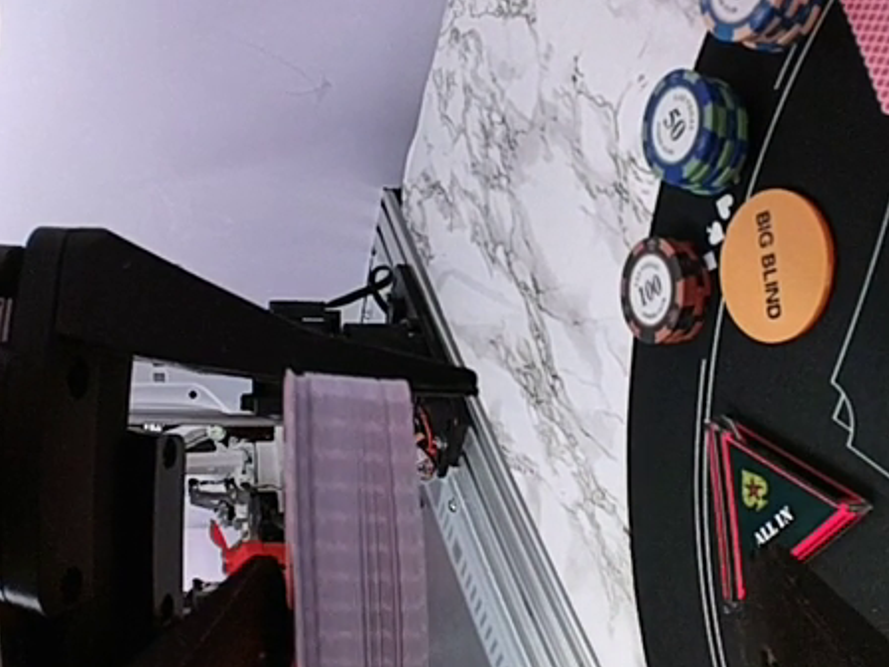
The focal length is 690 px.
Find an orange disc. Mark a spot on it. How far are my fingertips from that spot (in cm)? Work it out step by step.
Where the fingertips would meet: pixel (519, 591), depth ~ 9.4 cm
Orange disc: pixel (776, 265), depth ~ 20.6 cm
Forward = object depth - fingertip depth = 20.6 - 9.4 = 11.2 cm
Right of the fingertips ~ 8.3 cm
Down from the fingertips ~ -4.5 cm
Straight-line distance = sqrt(forward**2 + right**2 + down**2) = sqrt(11.2**2 + 8.3**2 + (-4.5)**2) = 14.6 cm
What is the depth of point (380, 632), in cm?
7.5
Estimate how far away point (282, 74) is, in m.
0.609
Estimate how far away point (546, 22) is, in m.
0.378
